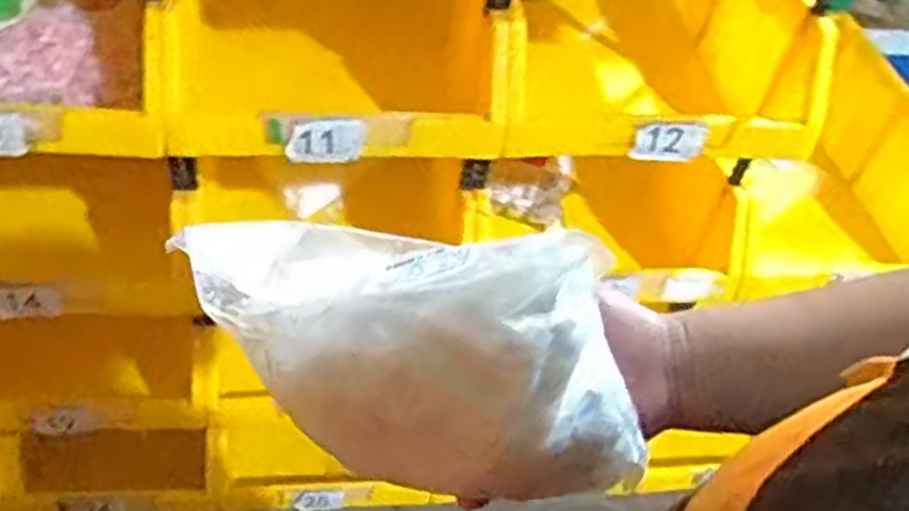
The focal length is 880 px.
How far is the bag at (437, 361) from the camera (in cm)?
42.7
